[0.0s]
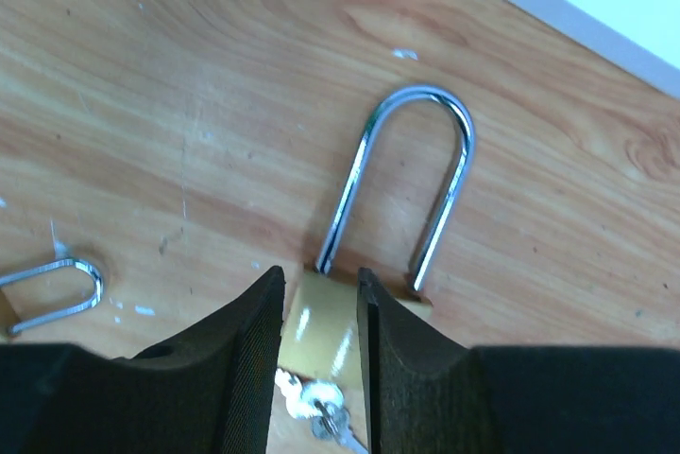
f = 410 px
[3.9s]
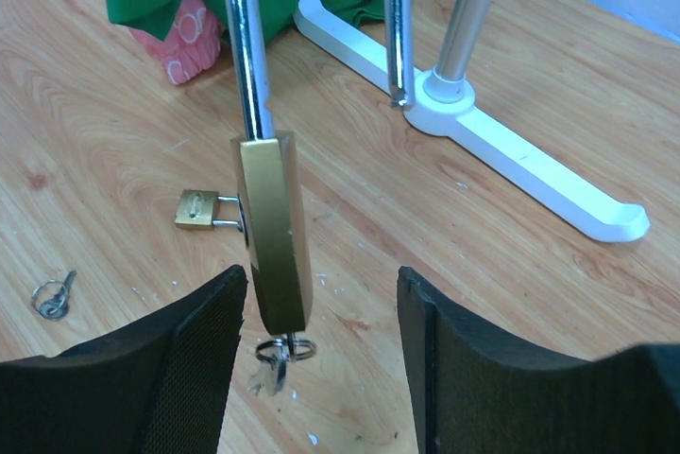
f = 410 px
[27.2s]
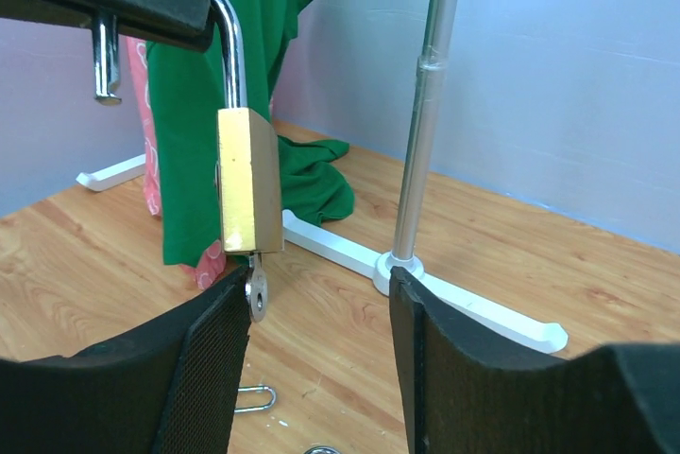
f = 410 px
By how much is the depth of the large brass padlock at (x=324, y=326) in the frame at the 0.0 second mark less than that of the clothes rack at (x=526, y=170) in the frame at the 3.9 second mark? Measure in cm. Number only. 13.4
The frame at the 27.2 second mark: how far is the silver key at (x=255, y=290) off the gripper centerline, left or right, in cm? left by 2.1
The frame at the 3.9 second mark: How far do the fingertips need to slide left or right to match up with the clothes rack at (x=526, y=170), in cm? right by 15.3
